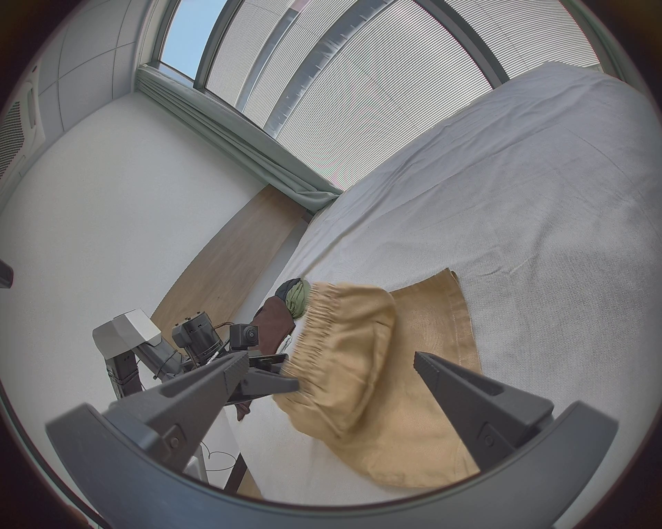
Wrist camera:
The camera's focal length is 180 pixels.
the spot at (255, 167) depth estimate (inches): 47.0
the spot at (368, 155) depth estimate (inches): 42.4
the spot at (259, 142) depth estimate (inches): 42.2
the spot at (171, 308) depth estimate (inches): 29.1
